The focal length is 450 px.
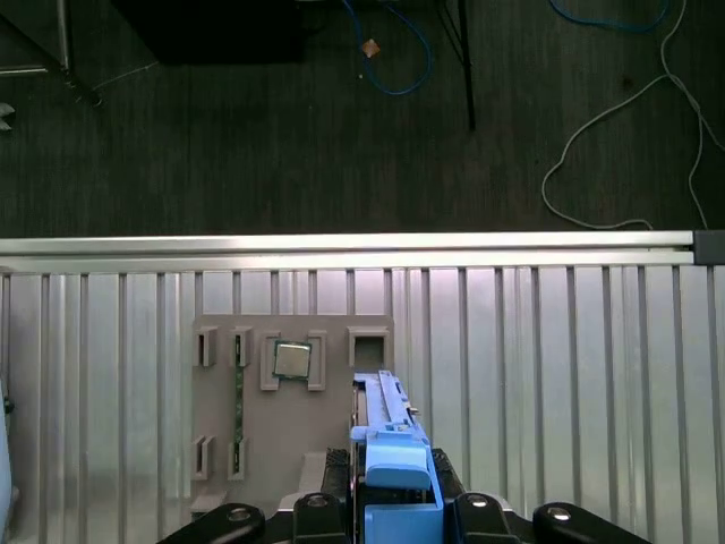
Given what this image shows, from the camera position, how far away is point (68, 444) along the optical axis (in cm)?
45.5

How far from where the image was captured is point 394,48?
51.88 inches

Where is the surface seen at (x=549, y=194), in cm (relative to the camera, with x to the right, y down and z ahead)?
(55.5, -24.5, 132.1)

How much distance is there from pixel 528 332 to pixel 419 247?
148mm

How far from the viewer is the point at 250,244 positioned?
0.469 m

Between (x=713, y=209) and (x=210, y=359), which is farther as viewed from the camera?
(x=713, y=209)

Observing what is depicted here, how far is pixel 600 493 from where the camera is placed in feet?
1.558

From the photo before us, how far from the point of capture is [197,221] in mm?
1279

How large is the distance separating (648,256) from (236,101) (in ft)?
3.815

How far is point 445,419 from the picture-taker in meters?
0.471

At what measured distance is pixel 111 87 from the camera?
128.0 cm

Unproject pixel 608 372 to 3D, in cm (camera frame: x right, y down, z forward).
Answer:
(26.6, 10.3, 48.0)

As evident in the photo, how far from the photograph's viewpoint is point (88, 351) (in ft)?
1.505

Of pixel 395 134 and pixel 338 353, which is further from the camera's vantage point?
pixel 395 134

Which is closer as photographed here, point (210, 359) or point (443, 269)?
point (210, 359)

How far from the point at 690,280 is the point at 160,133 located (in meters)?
1.303

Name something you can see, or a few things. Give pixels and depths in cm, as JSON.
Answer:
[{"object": "processor chip", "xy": [292, 360], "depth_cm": 44.6}, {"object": "grey fixture tray", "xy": [330, 425], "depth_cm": 45.7}]

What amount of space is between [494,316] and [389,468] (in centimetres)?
38.5
